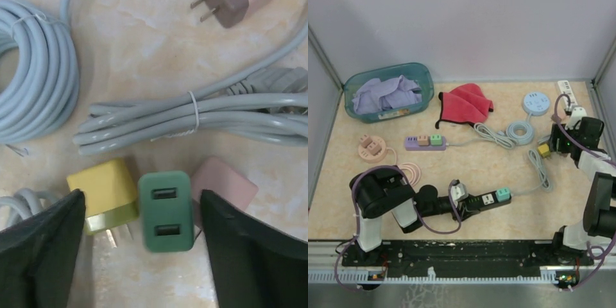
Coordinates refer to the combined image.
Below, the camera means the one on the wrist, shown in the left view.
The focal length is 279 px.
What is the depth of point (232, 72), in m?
0.212
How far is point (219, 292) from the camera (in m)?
0.111
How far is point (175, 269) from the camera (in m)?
0.209
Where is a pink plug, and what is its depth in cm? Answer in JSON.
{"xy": [227, 187], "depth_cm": 18.5}
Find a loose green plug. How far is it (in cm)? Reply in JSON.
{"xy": [166, 210], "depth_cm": 14.3}
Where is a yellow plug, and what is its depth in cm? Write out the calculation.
Location: (102, 191)
Edge pixels: (95, 166), (117, 226)
Size in the image = sqrt((117 - 95)^2 + (226 - 166)^2) = 64 px
True size ≈ 4.4 cm
Depth = focal length * true size / size in the image = 279 * 4.4 / 64 = 19.2 cm
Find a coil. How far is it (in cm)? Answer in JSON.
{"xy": [5, 71], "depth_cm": 23.0}
